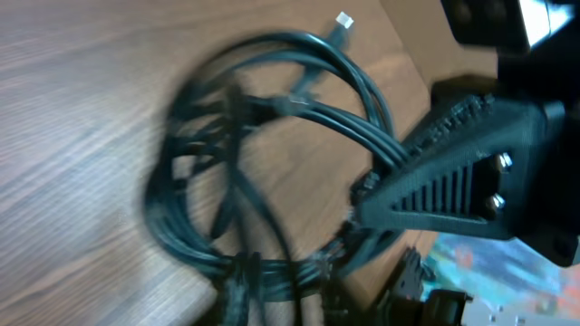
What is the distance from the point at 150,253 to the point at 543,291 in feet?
3.980

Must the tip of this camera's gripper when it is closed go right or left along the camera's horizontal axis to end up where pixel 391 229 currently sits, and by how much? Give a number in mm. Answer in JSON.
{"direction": "right", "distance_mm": 51}

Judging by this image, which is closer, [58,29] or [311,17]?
[58,29]

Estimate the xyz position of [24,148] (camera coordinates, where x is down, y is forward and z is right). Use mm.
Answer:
(-16, 314, -288)

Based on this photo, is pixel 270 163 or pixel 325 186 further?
pixel 325 186

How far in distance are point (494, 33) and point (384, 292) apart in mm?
529

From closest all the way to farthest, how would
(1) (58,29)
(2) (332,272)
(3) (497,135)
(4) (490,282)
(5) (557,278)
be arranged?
(2) (332,272), (3) (497,135), (1) (58,29), (5) (557,278), (4) (490,282)

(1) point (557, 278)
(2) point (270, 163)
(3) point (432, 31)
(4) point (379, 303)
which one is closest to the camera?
(2) point (270, 163)

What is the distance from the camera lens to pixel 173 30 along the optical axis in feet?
1.452

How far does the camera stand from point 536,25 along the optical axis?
0.369ft

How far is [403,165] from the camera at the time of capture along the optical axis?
0.131 meters

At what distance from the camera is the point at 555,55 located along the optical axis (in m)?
0.121

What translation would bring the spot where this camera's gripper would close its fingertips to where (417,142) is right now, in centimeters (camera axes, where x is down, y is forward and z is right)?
(-4.4, 4.2, 6.0)

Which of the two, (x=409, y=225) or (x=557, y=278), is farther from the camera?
(x=557, y=278)

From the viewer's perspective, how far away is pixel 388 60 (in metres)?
0.761

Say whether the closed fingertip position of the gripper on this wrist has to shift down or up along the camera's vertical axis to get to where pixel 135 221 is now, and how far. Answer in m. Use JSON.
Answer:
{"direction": "down", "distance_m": 0.037}

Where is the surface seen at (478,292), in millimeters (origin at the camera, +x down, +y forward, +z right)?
(486, 1102, 711)

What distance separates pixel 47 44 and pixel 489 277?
1.366m

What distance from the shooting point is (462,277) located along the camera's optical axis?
3.701 ft

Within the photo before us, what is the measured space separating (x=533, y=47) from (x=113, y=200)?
1.307 ft

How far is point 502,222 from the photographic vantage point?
0.447 ft

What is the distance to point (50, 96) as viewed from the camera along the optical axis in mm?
338

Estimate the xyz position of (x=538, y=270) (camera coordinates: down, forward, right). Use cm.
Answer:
(34.3, 93.7, 79.8)

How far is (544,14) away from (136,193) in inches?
15.60

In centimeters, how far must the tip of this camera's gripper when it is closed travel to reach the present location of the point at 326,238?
43.8

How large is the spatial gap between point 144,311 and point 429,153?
0.363 metres

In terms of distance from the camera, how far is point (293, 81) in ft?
1.825
